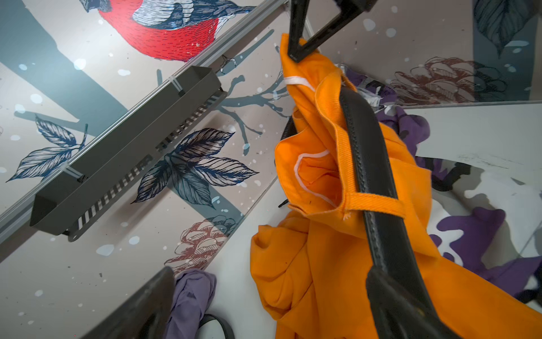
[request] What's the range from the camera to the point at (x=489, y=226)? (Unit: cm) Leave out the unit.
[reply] 28.4
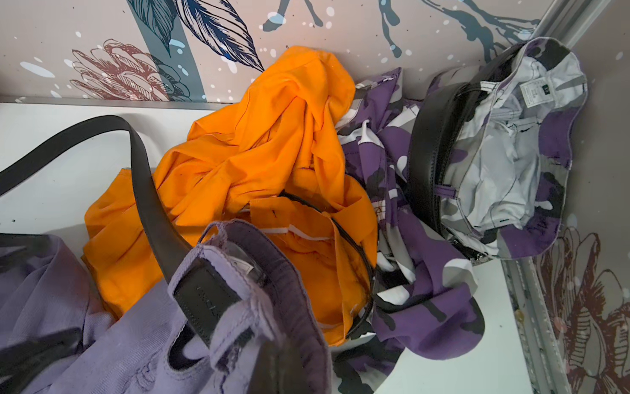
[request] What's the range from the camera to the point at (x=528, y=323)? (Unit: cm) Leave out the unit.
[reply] 43.3
